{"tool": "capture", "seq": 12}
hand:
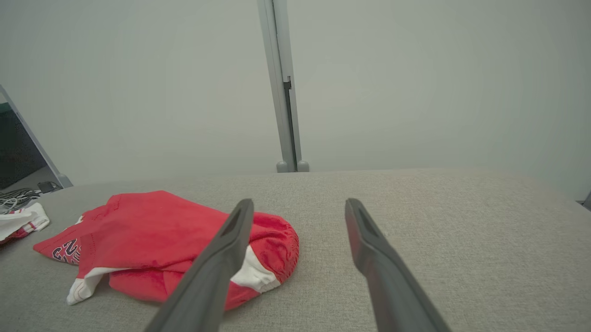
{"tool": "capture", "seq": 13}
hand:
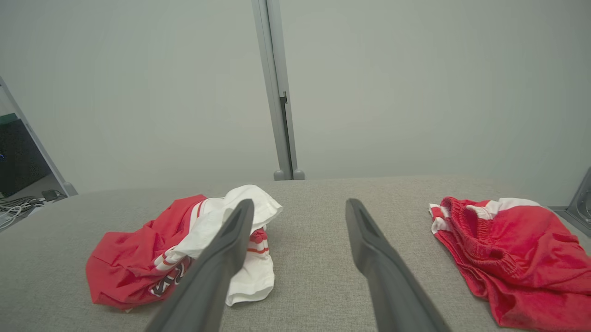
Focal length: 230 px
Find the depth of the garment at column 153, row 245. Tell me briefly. Looks like 24.2 cm.
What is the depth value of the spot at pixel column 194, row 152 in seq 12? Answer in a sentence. The depth is 80.5 cm.
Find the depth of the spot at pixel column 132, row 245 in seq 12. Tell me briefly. 23.3 cm or so.
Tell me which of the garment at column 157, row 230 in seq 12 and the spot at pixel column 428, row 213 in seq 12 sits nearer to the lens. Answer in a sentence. The garment at column 157, row 230 in seq 12 is nearer the lens.
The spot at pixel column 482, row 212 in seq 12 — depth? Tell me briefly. Close to 29.6 cm.
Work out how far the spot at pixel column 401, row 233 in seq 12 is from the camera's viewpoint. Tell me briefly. About 27.3 cm.
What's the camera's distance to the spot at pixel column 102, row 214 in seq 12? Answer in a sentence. I'd estimate 30.8 cm.
